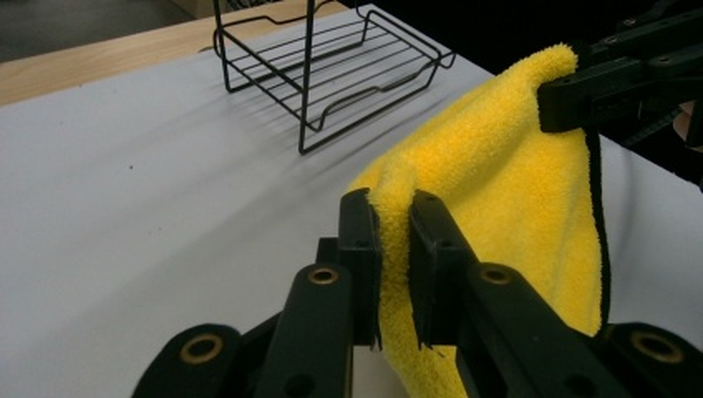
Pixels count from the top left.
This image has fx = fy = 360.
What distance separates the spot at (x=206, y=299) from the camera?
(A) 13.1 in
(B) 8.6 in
B
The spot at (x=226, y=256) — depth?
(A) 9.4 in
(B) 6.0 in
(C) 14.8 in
A
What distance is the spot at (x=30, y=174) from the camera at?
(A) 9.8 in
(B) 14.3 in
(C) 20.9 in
A
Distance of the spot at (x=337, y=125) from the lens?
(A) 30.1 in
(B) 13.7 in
B
